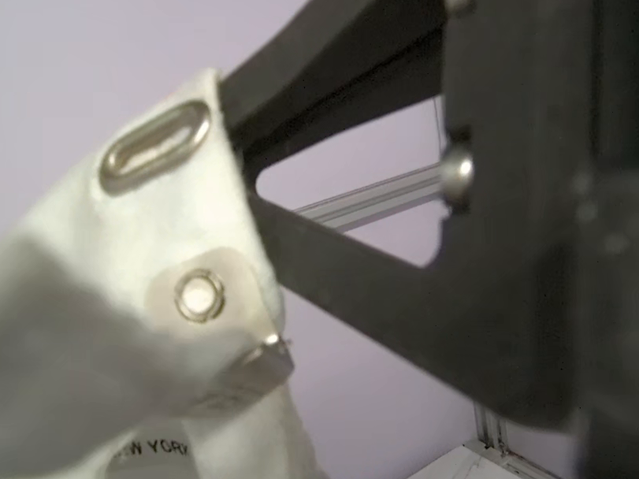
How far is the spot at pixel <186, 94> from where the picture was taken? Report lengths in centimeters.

9.6 centimeters

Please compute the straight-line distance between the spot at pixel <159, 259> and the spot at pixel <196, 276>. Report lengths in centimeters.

0.6 centimeters

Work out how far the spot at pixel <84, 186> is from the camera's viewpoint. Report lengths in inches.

3.3 inches

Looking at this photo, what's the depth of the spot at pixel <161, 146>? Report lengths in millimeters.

90 millimeters

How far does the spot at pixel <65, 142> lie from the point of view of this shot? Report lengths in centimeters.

49.9 centimeters

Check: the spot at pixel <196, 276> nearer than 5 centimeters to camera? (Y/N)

N

